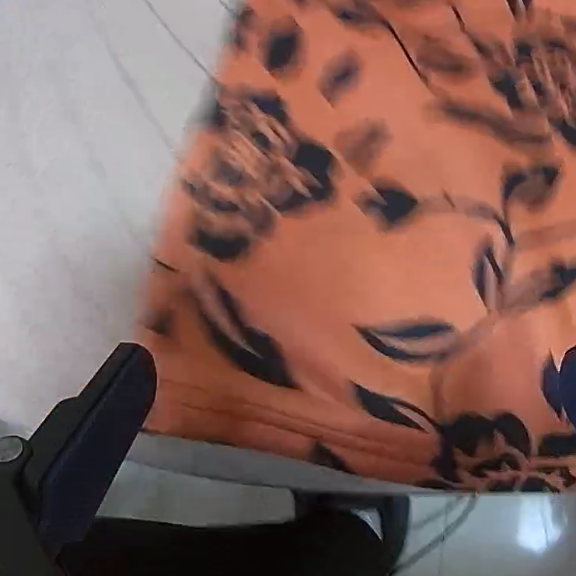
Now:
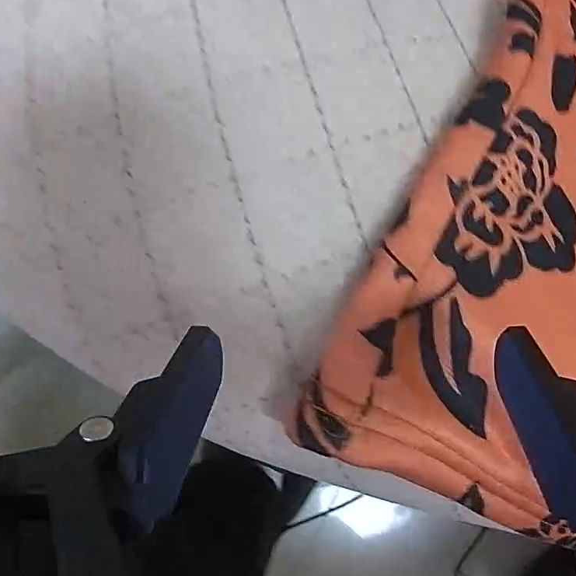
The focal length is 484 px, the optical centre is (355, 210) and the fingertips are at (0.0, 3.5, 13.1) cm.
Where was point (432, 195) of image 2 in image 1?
[172, 199]
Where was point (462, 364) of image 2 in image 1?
[242, 326]
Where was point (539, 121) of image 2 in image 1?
[258, 92]
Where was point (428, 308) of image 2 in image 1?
[195, 288]
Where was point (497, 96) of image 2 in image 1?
[215, 94]
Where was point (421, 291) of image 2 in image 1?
[184, 277]
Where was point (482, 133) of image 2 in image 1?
[203, 130]
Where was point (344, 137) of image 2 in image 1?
[120, 186]
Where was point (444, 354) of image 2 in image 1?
[223, 323]
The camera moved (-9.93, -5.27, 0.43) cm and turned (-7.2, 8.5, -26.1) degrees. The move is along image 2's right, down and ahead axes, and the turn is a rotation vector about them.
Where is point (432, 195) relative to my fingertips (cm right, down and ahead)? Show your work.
Same point in image 1: (172, 199)
Lens distortion: small
With the camera's turn undone = (172, 199) rotated by (7.2, -8.5, 26.1) degrees = (122, 32)
Shift in x = 122 - 432 = -310 px
Pixels from centre = 122 - 355 = -233 px
Depth = (focal length * move right - pixels from centre * move ahead) / shift = (484 * (-9.93) - (-233) * 0.43) / (-310) = (-4806.12 - (-100.19)) / (-310) = -4705.93 / (-310) = 15.2 cm
Right of the camera = (x - centre x) * depth / focal length = (432 - 355) * 15.2 / 484 = 2.4 cm
Down from the camera = (y - centre y) * depth / focal length = (195 - 210) * 15.2 / 484 = -0.5 cm
Offset = (right, down, depth) - fingertips = (2.4, -0.5, 15.2) - (0.0, 3.5, 13.1) = (2.4, -4.0, 2.1) cm
Between the fingers? no
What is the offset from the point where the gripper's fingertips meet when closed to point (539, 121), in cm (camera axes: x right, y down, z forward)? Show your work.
Same point in image 1: (258, 92)
Lens distortion: significant, but it mostly cancels in the depth
With the camera's turn undone = (258, 92) rotated by (7.2, -8.5, 26.1) degrees = (259, -29)
Shift in x = 259 - 539 = -280 px
Pixels from centre = 259 - 355 = -96 px
Depth = (focal length * move right - pixels from centre * move ahead) / shift = (484 * (-9.93) - (-96) * 0.43) / (-280) = (-4806.12 - (-41.28)) / (-280) = -4764.84 / (-280) = 17.0 cm
Right of the camera: about 6.9 cm
Down from the camera: about -3.3 cm
Offset = (right, down, depth) - fingertips = (6.9, -3.3, 17.0) - (0.0, 3.5, 13.1) = (6.9, -6.8, 3.9) cm
Between the fingers? no
